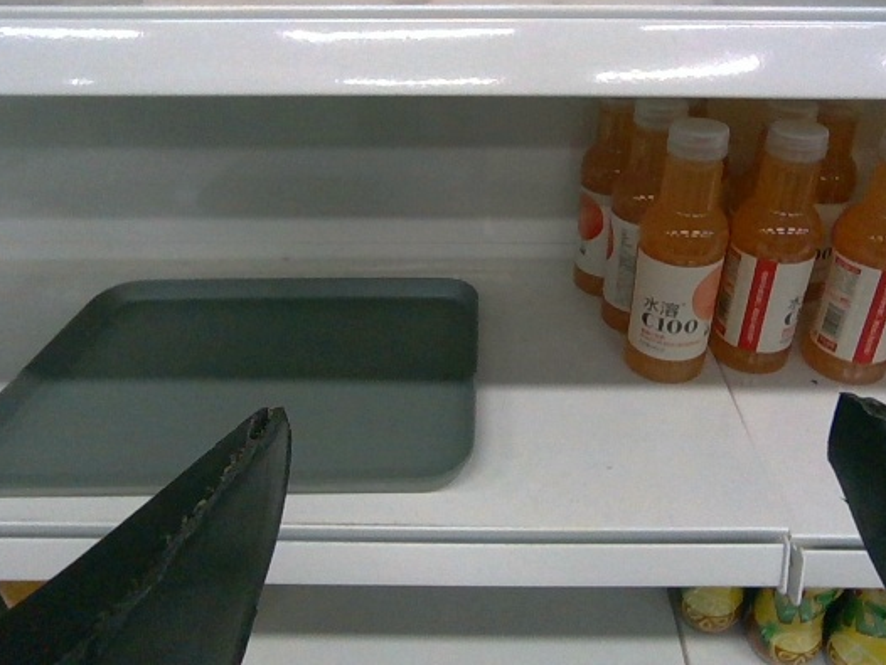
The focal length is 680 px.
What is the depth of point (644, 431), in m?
0.472
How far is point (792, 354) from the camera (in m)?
0.547
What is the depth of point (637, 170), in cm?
51.9
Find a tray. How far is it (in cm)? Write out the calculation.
Location: (401, 403)
Edges: (4, 389), (472, 383)
Apparent size = sqrt((472 - 4)**2 + (389 - 383)**2) = 468 px
Actual size ~ 34.7 cm
Depth = focal length * actual size / apparent size = 680 * 34.7 / 468 = 50.4 cm
